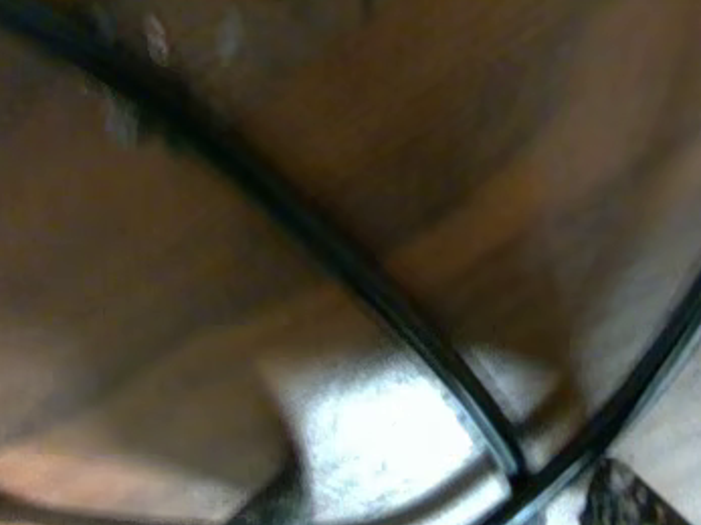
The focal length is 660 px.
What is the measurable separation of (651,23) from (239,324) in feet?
0.193

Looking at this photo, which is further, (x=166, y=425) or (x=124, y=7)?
(x=166, y=425)

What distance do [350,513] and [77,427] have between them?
4.0cm

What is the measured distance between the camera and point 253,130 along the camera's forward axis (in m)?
0.074

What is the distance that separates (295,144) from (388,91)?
12mm

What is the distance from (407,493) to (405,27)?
0.064m

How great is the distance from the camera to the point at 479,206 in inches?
3.01

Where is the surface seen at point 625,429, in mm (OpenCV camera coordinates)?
(39, 24, 89)

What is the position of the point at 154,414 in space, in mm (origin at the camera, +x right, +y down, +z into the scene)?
(-26, 20, 90)

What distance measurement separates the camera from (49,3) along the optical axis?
0.227ft

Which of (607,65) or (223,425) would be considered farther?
(223,425)

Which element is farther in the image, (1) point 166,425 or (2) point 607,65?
(1) point 166,425

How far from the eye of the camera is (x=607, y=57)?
0.069 metres

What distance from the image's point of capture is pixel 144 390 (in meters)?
0.088

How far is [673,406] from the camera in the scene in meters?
0.088

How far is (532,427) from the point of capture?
0.295 feet

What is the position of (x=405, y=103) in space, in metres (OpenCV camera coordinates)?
(0.006, -0.017, 0.072)

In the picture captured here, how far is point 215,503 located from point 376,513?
0.077 ft

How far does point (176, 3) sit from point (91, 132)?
17 millimetres

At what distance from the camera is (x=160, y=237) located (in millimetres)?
79

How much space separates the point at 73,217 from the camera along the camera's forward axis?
0.257 ft
